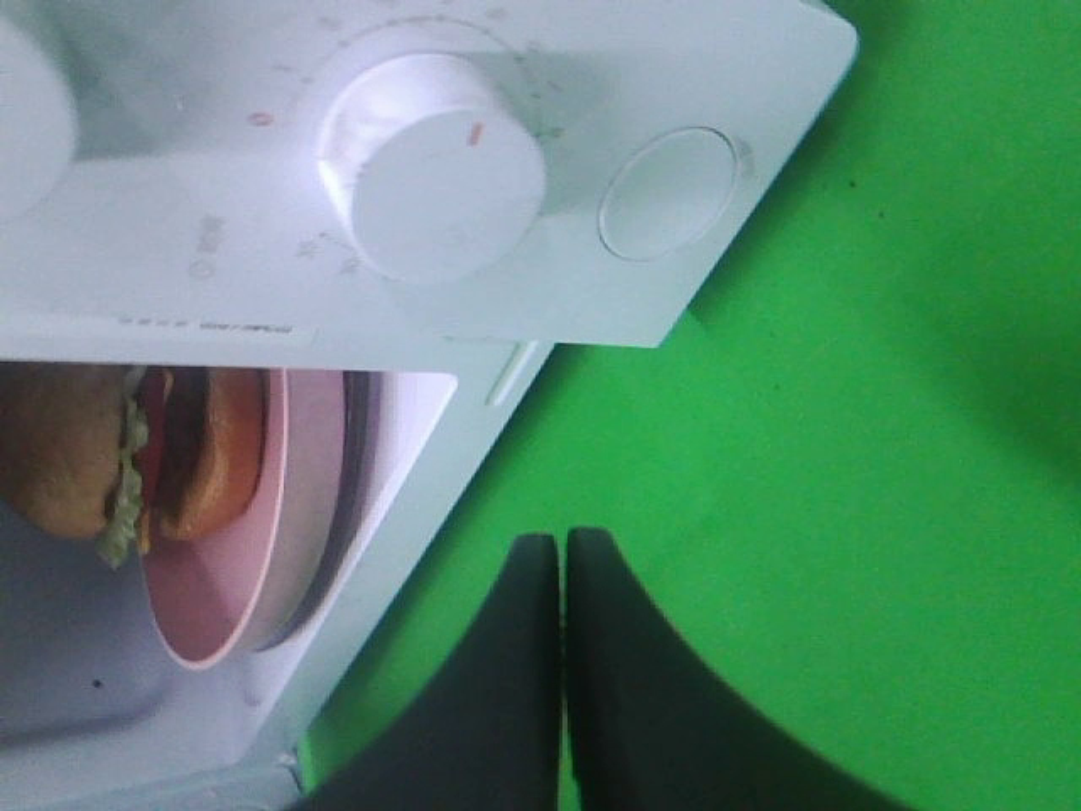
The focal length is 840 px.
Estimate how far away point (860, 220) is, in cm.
19.6
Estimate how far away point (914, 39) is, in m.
0.186
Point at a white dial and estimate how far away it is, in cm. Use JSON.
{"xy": [431, 161], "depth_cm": 13.2}
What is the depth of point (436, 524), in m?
0.306
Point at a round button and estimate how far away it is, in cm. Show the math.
Location: (671, 198)
Edges: (612, 253), (726, 139)
Size in the image = √((726 - 612)² + (253 - 139)²) = 161 px
Physical size ≈ 3.3 cm
Distance = focal length · physical size / size in the image = 840 · 3.3 / 161 = 17.2 cm
